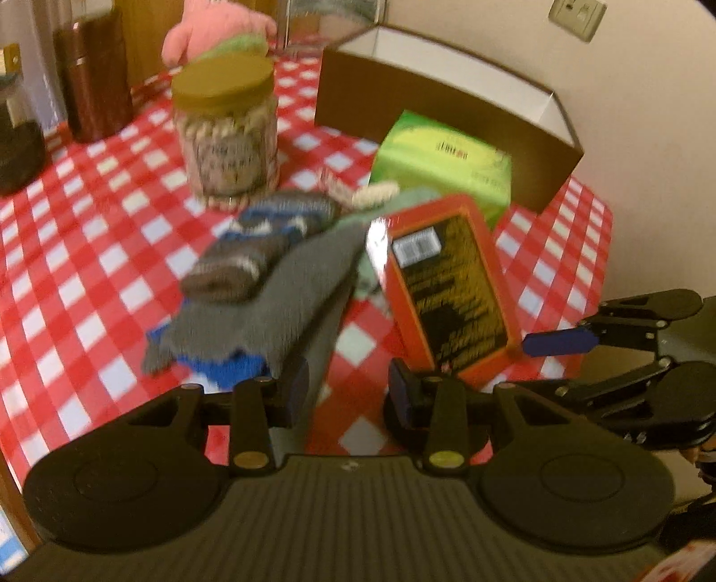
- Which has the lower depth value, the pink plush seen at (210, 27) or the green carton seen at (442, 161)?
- The green carton.
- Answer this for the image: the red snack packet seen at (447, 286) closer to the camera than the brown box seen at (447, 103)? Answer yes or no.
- Yes.
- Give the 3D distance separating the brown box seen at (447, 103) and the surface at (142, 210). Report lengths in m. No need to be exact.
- Roughly 0.36 m.
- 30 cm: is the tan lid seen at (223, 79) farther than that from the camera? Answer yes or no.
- No.
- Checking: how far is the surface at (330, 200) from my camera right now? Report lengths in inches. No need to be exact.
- Roughly 11 in.
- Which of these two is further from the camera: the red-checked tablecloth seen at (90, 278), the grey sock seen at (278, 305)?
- The red-checked tablecloth.
